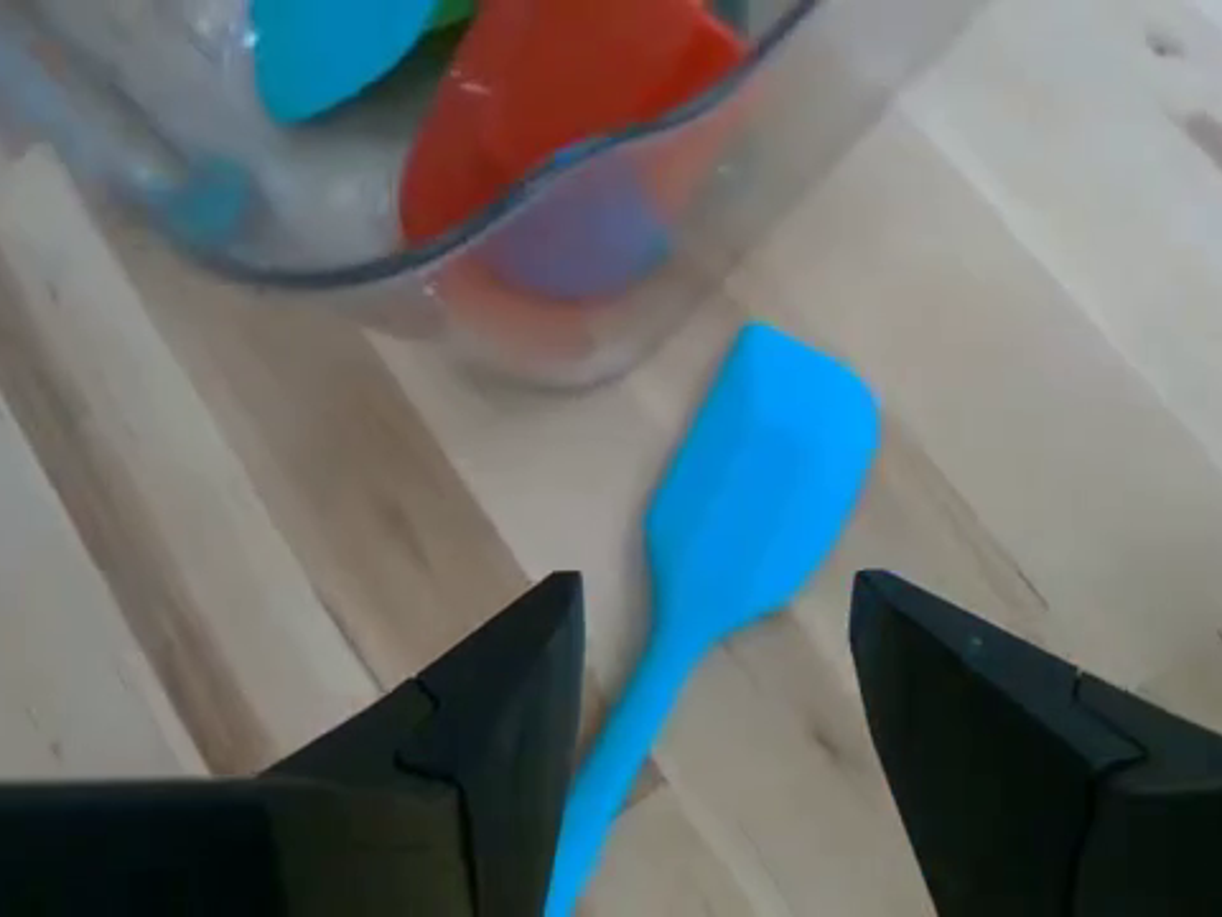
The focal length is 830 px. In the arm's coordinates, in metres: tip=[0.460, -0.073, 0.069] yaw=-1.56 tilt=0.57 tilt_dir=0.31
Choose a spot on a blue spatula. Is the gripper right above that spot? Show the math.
Blue spatula: pixel (757, 492)
Going straight down, the gripper lands at: (759, 603)
Offset right in the picture ≈ 0.000 m
Offset up in the picture ≈ 0.023 m
Picture right, in the arm's axes = (cos(yaw), sin(yaw)) = (cos(-1.56), sin(-1.56)) = (0.011, -1.000)
Picture up, in the arm's axes = (-sin(yaw), cos(yaw)) = (1.000, 0.011)
Move = offset right × picture right + offset up × picture up = 0.000 × (0.011, -1.000) + 0.023 × (1.000, 0.011) = (0.023, 0.000) m
Target = tip + move = (0.460, -0.073) + (0.023, 0.000) = (0.483, -0.073) m
Distance to move = √(0.023² + 0.000²) = 0.023 m
Lined up (within 0.02 m)? 0.023 ≥ 0.02, so no
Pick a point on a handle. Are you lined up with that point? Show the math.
Handle: pixel (632, 724)
Going straight down, the gripper lands at: (759, 603)
Offset right in the picture ≈ -0.027 m
Offset up in the picture ≈ -0.026 m
Picture right, in the arm's axes = (cos(yaw), sin(yaw)) = (cos(-1.56), sin(-1.56)) = (0.011, -1.000)
Picture up, in the arm's axes = (-sin(yaw), cos(yaw)) = (1.000, 0.011)
Move = offset right × picture right + offset up × picture up = -0.027 × (0.011, -1.000) + (-0.026) × (1.000, 0.011) = (-0.026, 0.027) m
Target = tip + move = (0.460, -0.073) + (-0.026, 0.027) = (0.434, -0.046) m
Distance to move = √((-0.026)² + 0.027²) = 0.037 m
Lined up (within 0.02 m)? 0.037 ≥ 0.02, so no
